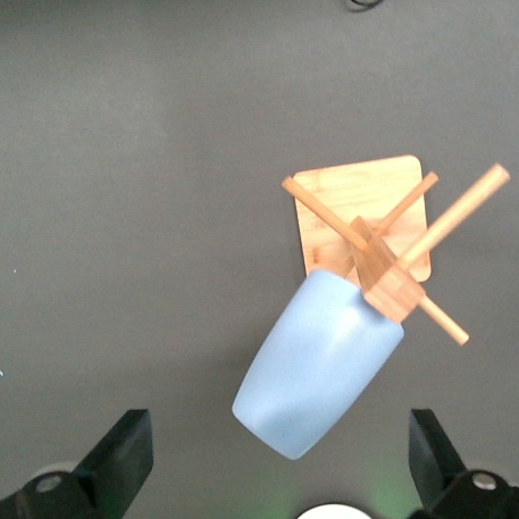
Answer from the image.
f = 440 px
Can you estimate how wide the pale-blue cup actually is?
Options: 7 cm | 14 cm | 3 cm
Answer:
7 cm
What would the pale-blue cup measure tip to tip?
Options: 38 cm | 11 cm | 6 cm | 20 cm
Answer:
11 cm
